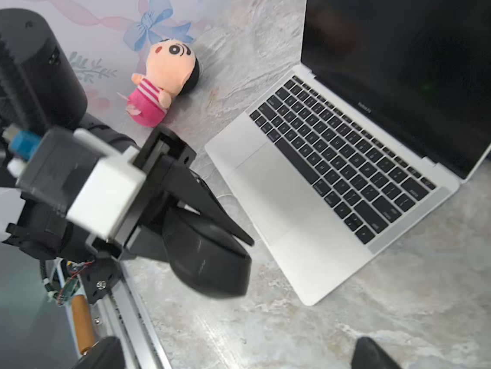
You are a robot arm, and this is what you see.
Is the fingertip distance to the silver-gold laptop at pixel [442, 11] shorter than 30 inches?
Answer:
Yes
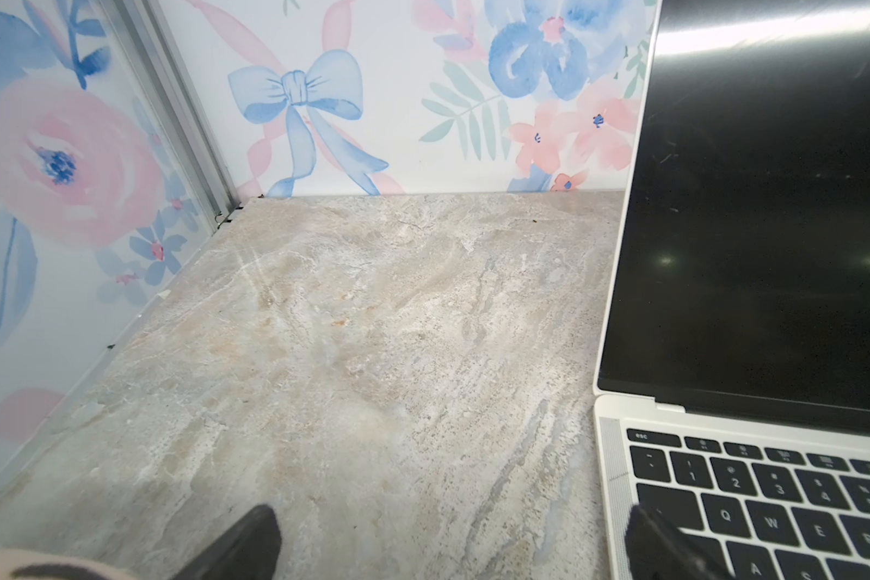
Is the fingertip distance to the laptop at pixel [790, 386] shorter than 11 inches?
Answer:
Yes
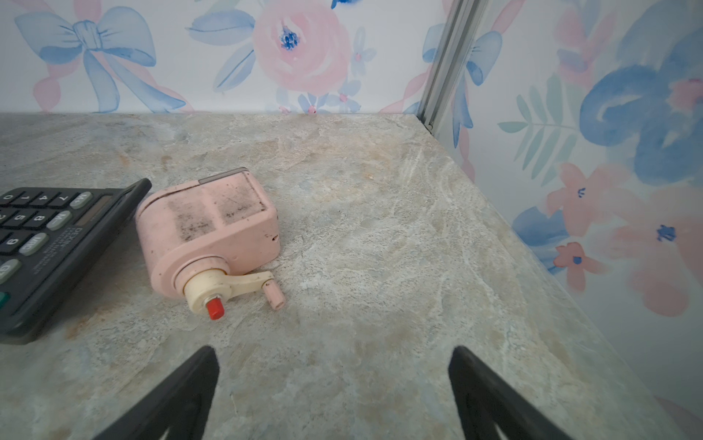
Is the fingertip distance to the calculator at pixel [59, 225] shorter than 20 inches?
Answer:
Yes
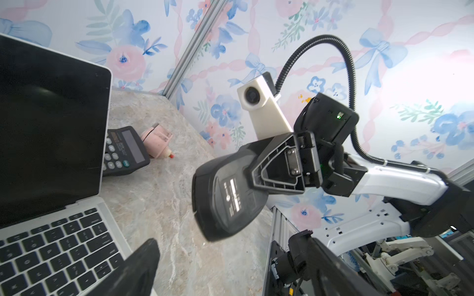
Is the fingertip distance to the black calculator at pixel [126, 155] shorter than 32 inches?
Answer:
Yes
